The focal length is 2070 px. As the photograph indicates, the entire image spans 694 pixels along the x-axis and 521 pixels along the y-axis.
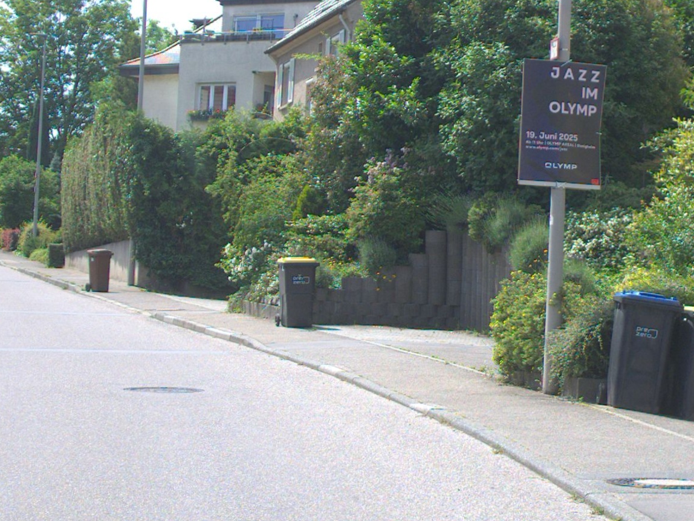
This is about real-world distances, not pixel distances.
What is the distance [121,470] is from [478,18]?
19914 mm

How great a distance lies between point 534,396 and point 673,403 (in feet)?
7.15

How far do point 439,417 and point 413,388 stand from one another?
3140 millimetres

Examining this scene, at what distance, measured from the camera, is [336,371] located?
2421 cm

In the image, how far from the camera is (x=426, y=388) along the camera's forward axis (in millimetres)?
21685

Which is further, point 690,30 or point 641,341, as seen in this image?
point 690,30

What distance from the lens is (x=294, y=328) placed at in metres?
32.5

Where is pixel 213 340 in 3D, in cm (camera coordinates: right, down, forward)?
(-197, 118, 3070)

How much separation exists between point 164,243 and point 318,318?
17580 mm

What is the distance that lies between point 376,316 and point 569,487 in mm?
20311

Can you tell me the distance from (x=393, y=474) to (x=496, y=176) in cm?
1909

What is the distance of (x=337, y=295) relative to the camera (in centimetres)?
3338

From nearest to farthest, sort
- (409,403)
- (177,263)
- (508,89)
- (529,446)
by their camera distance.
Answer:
(529,446)
(409,403)
(508,89)
(177,263)

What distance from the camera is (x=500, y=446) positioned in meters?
16.0

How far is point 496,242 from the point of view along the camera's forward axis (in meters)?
32.2

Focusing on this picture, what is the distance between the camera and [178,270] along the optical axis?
161ft

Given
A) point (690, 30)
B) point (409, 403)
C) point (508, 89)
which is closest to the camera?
point (409, 403)

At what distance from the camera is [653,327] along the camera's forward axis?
18686mm

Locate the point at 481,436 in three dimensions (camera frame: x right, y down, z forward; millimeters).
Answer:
(1079, 1402, 16615)

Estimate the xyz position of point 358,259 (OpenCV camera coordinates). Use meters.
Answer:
(0.19, -0.01, 34.62)

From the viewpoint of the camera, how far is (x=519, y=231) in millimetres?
31510

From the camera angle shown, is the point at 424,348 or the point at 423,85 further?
the point at 423,85

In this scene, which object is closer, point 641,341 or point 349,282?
point 641,341
